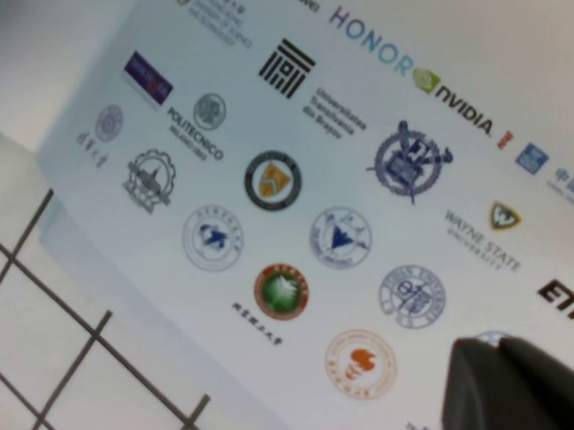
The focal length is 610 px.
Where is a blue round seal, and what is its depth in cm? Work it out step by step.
Position in the image: (413, 292)
Endpoints: (380, 296), (444, 296)
Apparent span = 444 - 380 = 64 px
Real span ≈ 1.8 cm
Distance = focal length × real span / apparent span = 610 × 1.8 / 64 = 17.2 cm
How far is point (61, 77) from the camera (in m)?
0.217
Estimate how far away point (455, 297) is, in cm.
17.0
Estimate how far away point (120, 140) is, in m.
0.207
